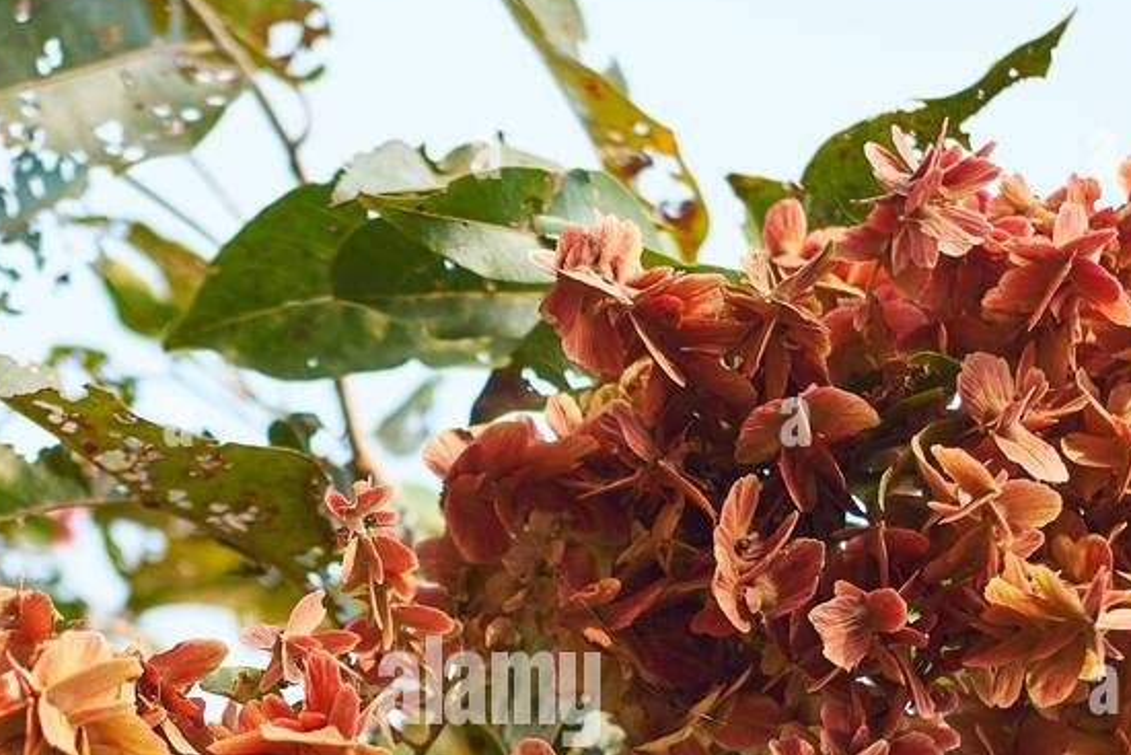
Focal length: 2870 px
Operator: how far between the bunch of dried blossoms @ 953,515 and the green leaf @ 391,270
Robot: 15.3 cm
Operator: How much is the width of the green leaf @ 391,270?
Robot: 4.2 cm
Operator: Which object, the bunch of dried blossoms @ 953,515 or the green leaf @ 391,270, has more distance to the camera?
Robot: The green leaf
Operator: I'd like the real length of the green leaf @ 391,270, please.
Robot: 10.1 cm
